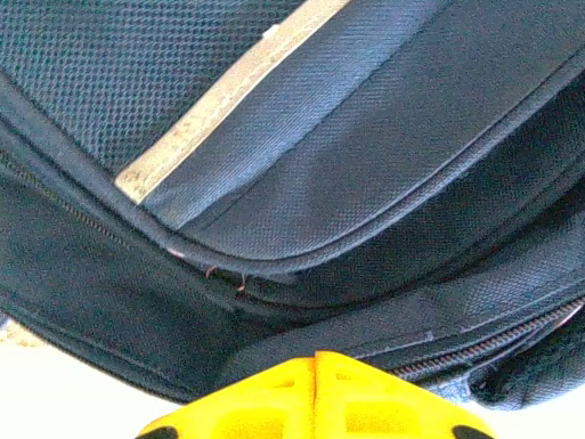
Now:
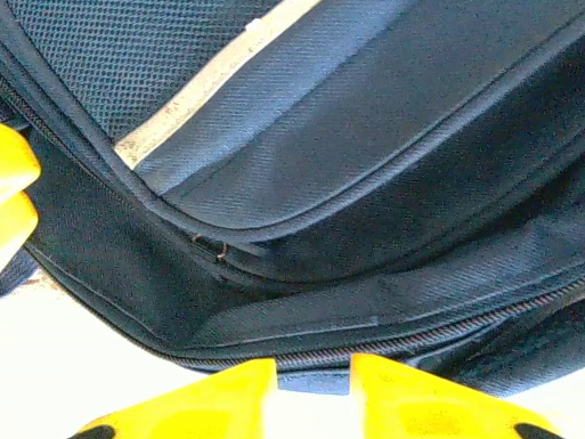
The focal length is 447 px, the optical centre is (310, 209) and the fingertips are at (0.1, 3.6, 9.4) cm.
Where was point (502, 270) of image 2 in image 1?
[555, 269]
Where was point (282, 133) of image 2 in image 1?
[314, 150]
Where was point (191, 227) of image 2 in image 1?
[218, 262]
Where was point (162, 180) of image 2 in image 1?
[178, 213]
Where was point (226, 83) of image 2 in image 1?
[246, 98]
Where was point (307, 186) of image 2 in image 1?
[349, 205]
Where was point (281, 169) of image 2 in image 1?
[317, 189]
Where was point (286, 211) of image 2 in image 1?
[328, 234]
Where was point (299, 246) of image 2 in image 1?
[330, 269]
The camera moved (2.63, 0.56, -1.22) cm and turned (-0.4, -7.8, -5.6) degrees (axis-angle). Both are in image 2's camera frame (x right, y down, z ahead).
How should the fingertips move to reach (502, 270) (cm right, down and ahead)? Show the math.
Same point in image 1: (555, 269)
Lens distortion: small
Without the rotation = (555, 269) rotated by (0.4, 7.8, 5.6) degrees = (633, 300)
Parallax in x = 633 − 502 = 131 px
Pixels from centre = 633 − 310 = 323 px
Depth = (focal length × move right − pixels from centre × move ahead) ÷ parallax = (447 × 2.63 − 323 × (-1.22)) ÷ 131 = (1175.61 − (-394.06)) ÷ 131 = 1569.67 ÷ 131 = 12.0 cm
Right of the camera = (x − centre x) × depth ÷ focal length = (502 − 310) × 12.0 ÷ 447 = 5.2 cm
Down from the camera = (y − centre y) × depth ÷ focal length = (270 − 209) × 12.0 ÷ 447 = 1.6 cm
From the fingertips = (right, down, depth) − fingertips = (5.2, 1.6, 12.0) − (0.1, 3.6, 9.4) = (5.1, -2.0, 2.6) cm
Between the fingers? no
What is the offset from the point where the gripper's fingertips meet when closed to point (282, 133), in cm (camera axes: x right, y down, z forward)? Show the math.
Same point in image 1: (314, 150)
Lens distortion: small
Without the rotation = (314, 150) rotated by (0.4, 7.8, 5.6) degrees = (381, 150)
Parallax in x = 381 − 282 = 99 px
Pixels from centre = 381 − 310 = 71 px
Depth = (focal length × move right − pixels from centre × move ahead) ÷ parallax = (447 × 2.63 − 71 × (-1.22)) ÷ 99 = (1175.61 − (-86.62)) ÷ 99 = 1262.23 ÷ 99 = 12.7 cm
Right of the camera = (x − centre x) × depth ÷ focal length = (282 − 310) × 12.7 ÷ 447 = -0.8 cm
Down from the camera = (y − centre y) × depth ÷ focal length = (133 − 209) × 12.7 ÷ 447 = -2.2 cm
From the fingertips = (right, down, depth) − fingertips = (-0.8, -2.2, 12.7) − (0.1, 3.6, 9.4) = (-0.9, -5.8, 3.3) cm
Between the fingers? no
